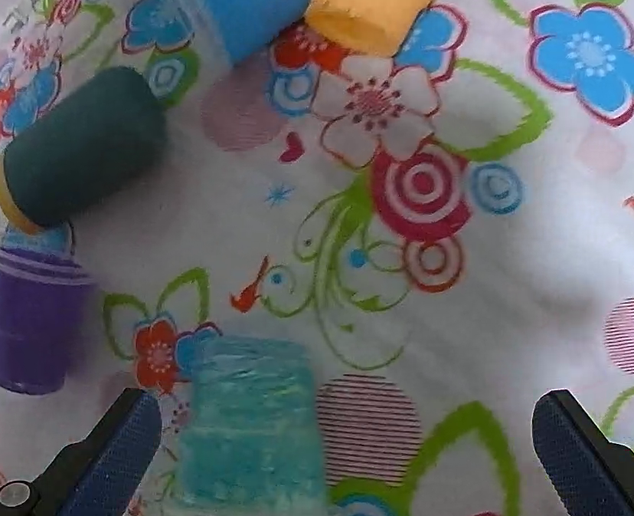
How far is the surface at (88,305) from where the picture was taken (centimetres)? Number only.
27.0
How far is the floral tablecloth at pixel (580,214) from where the picture was taken (centimetres)? Number only.
20.4
How far is the surface at (394,378) from where the picture was taken (centimetres)? Number only.
21.4
How far is the surface at (548,355) from where the picture was taken (centimetres)? Number only.
19.6
